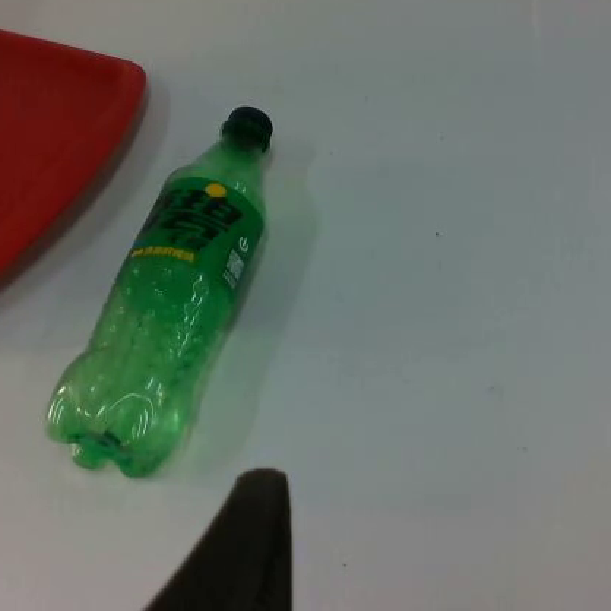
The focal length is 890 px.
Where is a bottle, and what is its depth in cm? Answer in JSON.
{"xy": [123, 402], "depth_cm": 40.4}
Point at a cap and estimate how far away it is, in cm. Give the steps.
Location: (247, 124)
Opposite edges: (228, 118), (270, 134)
Size in pixels = sqrt((270 - 228)^2 + (134 - 118)^2) = 45 px
Real size: about 2.7 cm
Distance = focal length * real size / size in pixels = 890 * 2.7 / 45 = 53.4 cm
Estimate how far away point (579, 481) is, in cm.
42.1
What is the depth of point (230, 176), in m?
0.491
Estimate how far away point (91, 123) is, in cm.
60.1
